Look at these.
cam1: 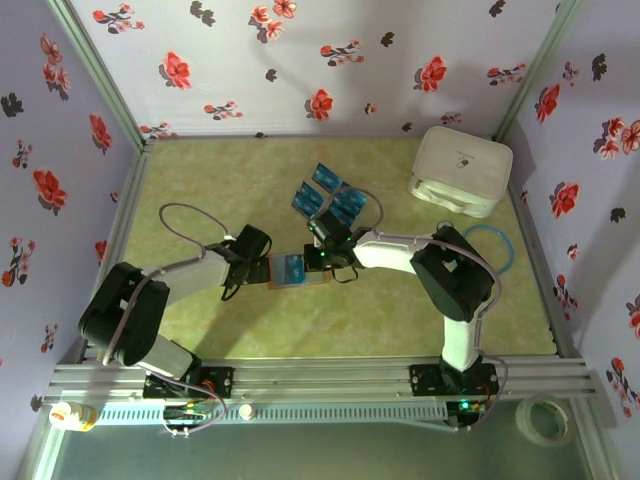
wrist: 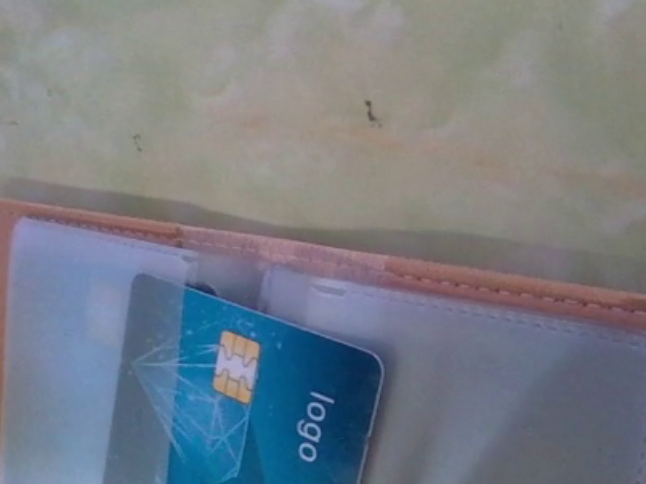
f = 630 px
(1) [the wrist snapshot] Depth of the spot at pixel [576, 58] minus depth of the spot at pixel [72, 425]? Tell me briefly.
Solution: About -0.041 m.
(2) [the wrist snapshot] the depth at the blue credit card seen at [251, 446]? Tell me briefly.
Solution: 0.110 m or so.
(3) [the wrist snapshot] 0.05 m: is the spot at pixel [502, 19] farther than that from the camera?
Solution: yes
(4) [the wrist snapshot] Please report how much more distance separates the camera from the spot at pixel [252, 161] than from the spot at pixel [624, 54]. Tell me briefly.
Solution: Around 0.030 m, I think.
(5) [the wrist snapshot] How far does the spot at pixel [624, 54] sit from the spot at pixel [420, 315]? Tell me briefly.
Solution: Best guess: 0.049 m.
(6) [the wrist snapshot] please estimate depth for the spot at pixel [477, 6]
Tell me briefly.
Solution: Roughly 0.100 m.
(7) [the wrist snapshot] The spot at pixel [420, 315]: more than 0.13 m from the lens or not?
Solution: no
